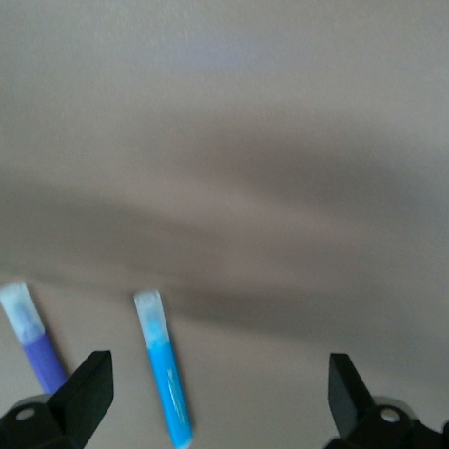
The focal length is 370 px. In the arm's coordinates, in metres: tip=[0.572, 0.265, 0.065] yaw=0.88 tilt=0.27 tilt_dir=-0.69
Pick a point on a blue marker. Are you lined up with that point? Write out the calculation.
Blue marker: pixel (164, 370)
Going straight down, the gripper lands at: (230, 284)
Error right in the image ≈ -0.046 m
Error up in the image ≈ -0.061 m
Image right, in the arm's axes = (cos(yaw), sin(yaw)) = (cos(0.88), sin(0.88)) = (0.637, 0.771)
Image up, in the arm's axes = (-sin(yaw), cos(yaw)) = (-0.771, 0.637)
Move = error right * image right + error up * image up = -0.046 * (0.637, 0.771) + (-0.061) * (-0.771, 0.637) = (0.018, -0.074) m
Target = tip + move = (0.572, 0.265) + (0.018, -0.074) = (0.590, 0.191) m
Length of the move = sqrt(0.018^2 + (-0.074)^2) = 0.076 m
Lined up (within 0.02 m)? 0.076 >= 0.02, so no
